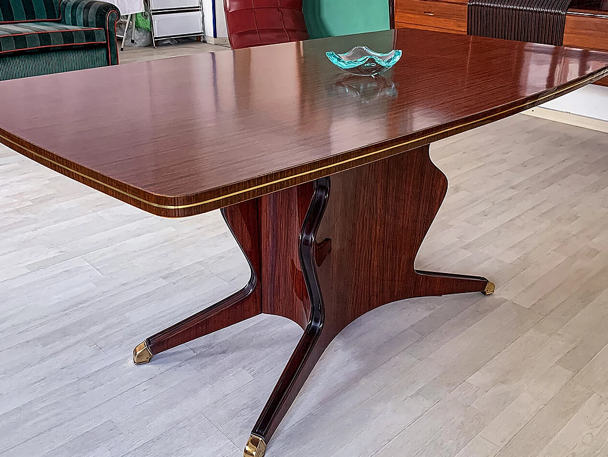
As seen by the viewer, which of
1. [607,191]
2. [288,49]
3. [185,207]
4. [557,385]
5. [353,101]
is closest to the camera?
[185,207]

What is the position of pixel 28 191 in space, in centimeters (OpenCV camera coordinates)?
(-116, -15, 255)

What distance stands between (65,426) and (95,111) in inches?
26.9

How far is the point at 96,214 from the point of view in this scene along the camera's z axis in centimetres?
235

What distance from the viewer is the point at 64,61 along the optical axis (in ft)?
13.2

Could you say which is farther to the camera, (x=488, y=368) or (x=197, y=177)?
(x=488, y=368)

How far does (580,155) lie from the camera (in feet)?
10.1

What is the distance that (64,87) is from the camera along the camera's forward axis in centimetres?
129

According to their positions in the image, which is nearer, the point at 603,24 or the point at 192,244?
the point at 192,244

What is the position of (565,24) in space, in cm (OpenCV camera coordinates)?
(131, -102, 311)

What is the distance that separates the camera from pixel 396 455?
1.27 m

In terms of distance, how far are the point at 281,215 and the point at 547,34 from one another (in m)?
2.43

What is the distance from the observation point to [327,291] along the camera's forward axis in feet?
4.75

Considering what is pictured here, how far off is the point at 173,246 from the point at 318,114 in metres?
1.11

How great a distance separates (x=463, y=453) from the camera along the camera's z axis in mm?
1279

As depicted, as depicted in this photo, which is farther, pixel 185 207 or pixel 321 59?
pixel 321 59

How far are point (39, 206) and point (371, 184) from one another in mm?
1534

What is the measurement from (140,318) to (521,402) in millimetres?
1006

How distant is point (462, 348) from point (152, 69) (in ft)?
3.50

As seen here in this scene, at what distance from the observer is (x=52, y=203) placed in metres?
2.45

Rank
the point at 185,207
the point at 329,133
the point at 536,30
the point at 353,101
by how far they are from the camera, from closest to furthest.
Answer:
1. the point at 185,207
2. the point at 329,133
3. the point at 353,101
4. the point at 536,30

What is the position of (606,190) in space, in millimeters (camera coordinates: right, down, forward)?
(1285, -160, 2656)

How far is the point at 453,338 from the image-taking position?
167cm
